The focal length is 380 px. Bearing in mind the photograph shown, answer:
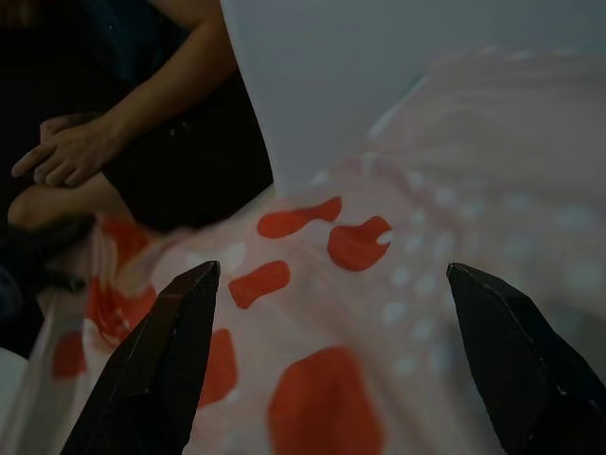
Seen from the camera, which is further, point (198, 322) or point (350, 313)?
point (350, 313)

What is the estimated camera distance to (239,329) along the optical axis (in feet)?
0.564

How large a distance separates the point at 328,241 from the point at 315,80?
205 millimetres

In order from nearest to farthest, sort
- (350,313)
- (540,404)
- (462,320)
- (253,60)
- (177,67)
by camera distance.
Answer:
(540,404) → (462,320) → (350,313) → (253,60) → (177,67)

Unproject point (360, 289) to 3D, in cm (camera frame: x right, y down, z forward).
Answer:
(2.4, 2.8, 16.2)

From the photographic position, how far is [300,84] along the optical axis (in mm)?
355

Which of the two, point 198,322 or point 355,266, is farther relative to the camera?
point 355,266

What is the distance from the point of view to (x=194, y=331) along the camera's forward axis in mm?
89

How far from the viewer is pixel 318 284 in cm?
17.1

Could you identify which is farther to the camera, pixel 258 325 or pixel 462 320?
pixel 258 325

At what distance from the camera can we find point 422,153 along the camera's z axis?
0.192 metres

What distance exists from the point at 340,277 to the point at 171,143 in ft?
1.679

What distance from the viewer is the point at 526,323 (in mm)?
78

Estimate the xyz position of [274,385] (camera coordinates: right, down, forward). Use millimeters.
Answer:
(-11, 63, 150)

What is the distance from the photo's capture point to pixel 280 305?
0.562 ft

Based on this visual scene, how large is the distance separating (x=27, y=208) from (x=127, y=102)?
8.66 inches

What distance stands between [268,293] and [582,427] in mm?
131

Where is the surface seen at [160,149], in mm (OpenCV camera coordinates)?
(-225, -117, 605)

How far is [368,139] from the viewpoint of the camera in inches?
9.25

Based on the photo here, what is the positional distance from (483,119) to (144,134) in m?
0.547

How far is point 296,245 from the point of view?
0.198 meters

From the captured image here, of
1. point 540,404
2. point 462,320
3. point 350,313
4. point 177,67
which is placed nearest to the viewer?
point 540,404

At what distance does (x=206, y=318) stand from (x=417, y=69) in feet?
0.807
